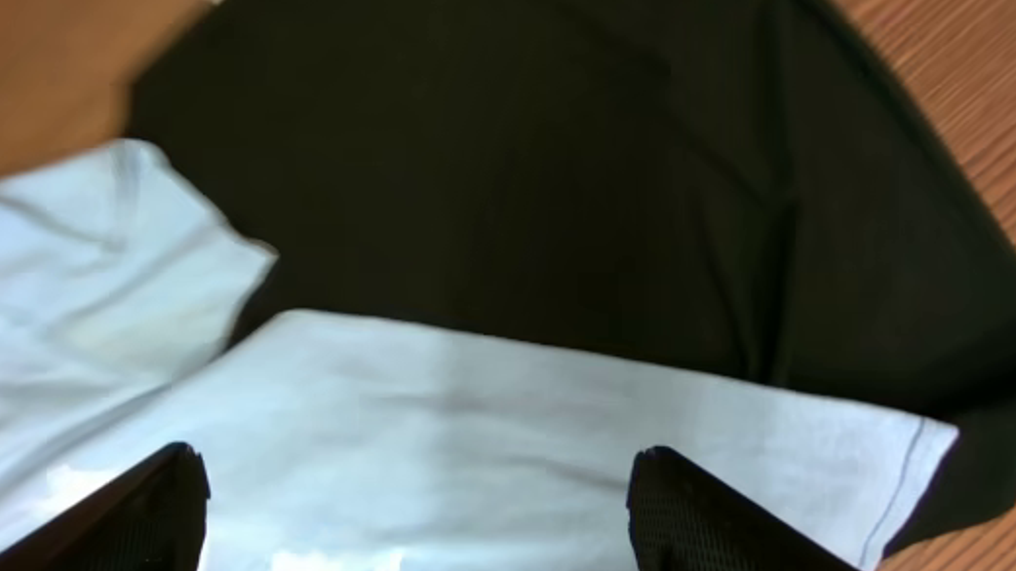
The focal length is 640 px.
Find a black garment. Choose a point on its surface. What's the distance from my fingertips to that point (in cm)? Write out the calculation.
Where the fingertips would meet: pixel (414, 479), depth ≈ 9.5 cm
Black garment: pixel (562, 139), depth ≈ 34.7 cm
Ahead = object depth − fingertip depth = 34.7 − 9.5 = 25.2 cm
Right of the fingertips ≈ 8.1 cm
Down from the fingertips ≈ -9.4 cm
Distance = √(ahead² + right² + down²) = √(25.2² + 8.1² + (-9.4)²) = 28.1 cm
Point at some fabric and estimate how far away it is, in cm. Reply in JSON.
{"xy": [24, 316], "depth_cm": 37.5}
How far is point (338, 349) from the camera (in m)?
0.364
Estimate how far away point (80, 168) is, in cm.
36.6
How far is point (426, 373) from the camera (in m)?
0.362
